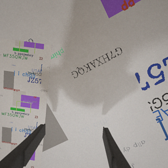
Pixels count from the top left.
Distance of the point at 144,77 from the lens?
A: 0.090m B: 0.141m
B

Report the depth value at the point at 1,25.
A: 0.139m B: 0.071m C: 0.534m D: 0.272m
A

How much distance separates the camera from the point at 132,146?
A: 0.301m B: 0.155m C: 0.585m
B

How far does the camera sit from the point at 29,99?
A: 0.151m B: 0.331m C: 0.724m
A

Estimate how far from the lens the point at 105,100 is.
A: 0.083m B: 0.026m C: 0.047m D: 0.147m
D

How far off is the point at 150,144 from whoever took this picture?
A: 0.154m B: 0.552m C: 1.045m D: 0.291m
A

